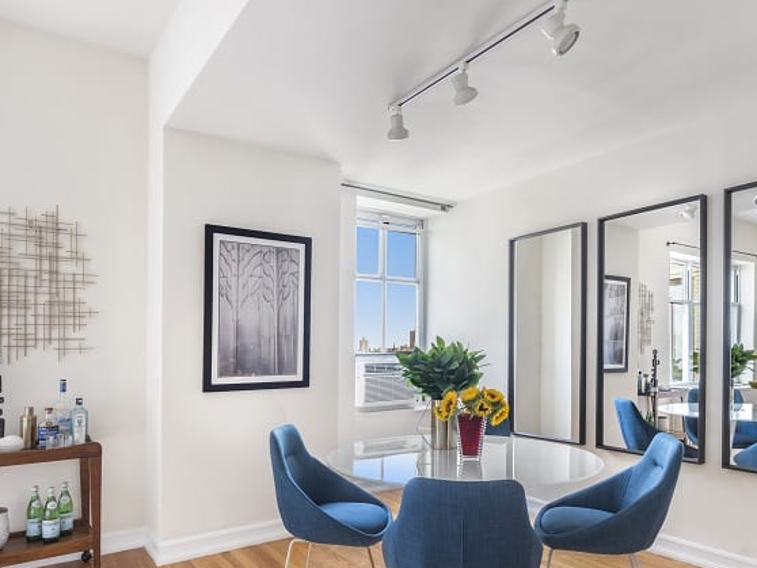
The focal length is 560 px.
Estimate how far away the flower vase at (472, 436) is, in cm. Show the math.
Edge pixels: (470, 414), (470, 459)
True span ~ 20.4 cm
Span in pixels = 459 - 414 = 45 px
Distance = focal length * true span / span in pixels = 560 * 20.4 / 45 = 253.9 cm
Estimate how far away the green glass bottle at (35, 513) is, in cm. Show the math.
Edge pixels: (35, 485), (33, 541)
True span ~ 30.0 cm
Span in pixels = sqrt((35 - 33)**2 + (541 - 485)**2) = 56 px
Distance = focal length * true span / span in pixels = 560 * 30.0 / 56 = 300.0 cm
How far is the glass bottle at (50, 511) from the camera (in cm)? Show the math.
Edge pixels: (50, 487), (50, 542)
True span ~ 29.0 cm
Span in pixels = 542 - 487 = 55 px
Distance = focal length * true span / span in pixels = 560 * 29.0 / 55 = 295.3 cm
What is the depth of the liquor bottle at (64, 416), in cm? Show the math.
Edge pixels: (64, 378), (64, 445)
True span ~ 37.1 cm
Span in pixels = 445 - 378 = 67 px
Distance = focal length * true span / span in pixels = 560 * 37.1 / 67 = 310.1 cm
